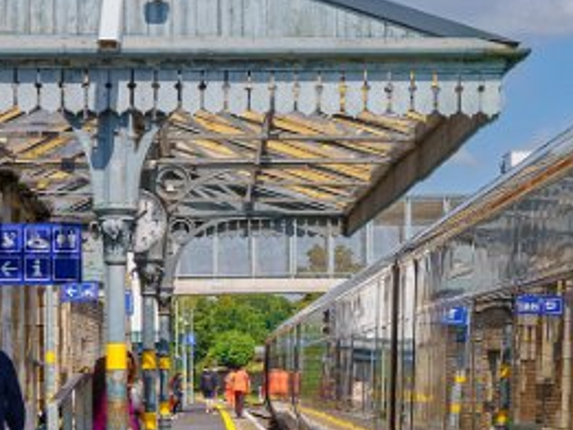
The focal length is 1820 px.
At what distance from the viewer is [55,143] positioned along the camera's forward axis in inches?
633

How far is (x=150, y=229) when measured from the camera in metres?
16.7

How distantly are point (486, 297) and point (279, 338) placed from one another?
30.6 metres

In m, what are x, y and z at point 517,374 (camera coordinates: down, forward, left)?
(0.79, 8.96, -1.14)

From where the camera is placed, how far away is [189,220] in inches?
838

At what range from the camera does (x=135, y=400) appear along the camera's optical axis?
16.2 metres

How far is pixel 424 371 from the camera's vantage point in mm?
13160

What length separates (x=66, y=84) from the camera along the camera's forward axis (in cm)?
1087

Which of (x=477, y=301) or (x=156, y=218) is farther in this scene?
(x=156, y=218)

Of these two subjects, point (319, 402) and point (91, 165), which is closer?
point (91, 165)

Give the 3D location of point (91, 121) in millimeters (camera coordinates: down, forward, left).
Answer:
(-554, 11082, 1164)

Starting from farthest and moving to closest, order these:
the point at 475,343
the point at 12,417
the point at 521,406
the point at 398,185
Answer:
1. the point at 398,185
2. the point at 12,417
3. the point at 475,343
4. the point at 521,406

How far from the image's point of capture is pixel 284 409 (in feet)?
124

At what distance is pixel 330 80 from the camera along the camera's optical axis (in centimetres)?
1091

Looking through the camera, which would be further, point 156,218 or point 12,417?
point 156,218

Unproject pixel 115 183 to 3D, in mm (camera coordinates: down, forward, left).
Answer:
(-187, 11049, 1020)

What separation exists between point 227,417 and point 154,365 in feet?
123

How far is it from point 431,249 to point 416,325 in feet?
3.02

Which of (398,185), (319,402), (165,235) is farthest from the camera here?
(319,402)

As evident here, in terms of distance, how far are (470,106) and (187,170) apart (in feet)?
21.8

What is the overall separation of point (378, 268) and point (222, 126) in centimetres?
463

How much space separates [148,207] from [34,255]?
2383 mm

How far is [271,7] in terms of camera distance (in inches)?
431
